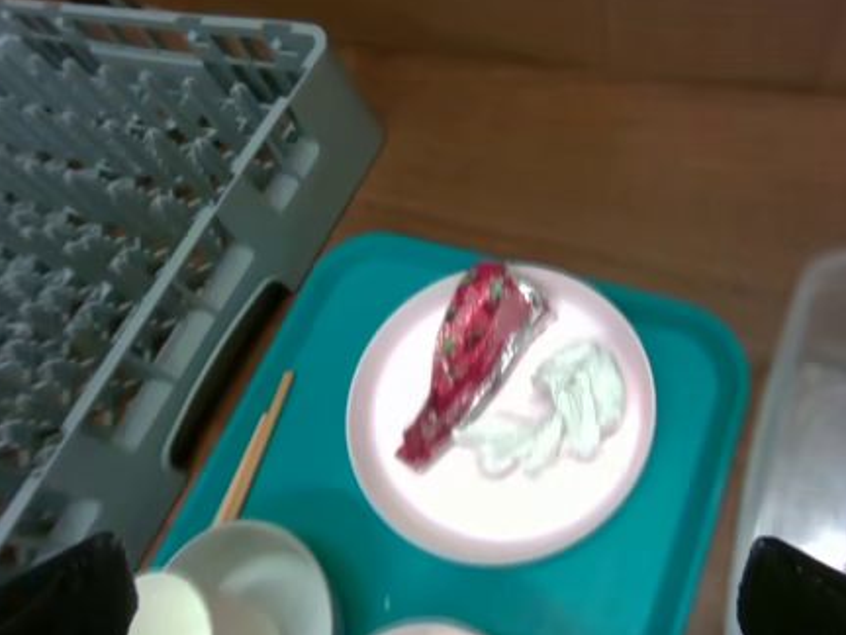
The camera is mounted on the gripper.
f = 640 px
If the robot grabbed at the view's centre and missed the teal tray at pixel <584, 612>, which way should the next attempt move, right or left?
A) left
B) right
B)
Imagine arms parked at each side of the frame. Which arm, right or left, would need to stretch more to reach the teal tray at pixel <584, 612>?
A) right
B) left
B)
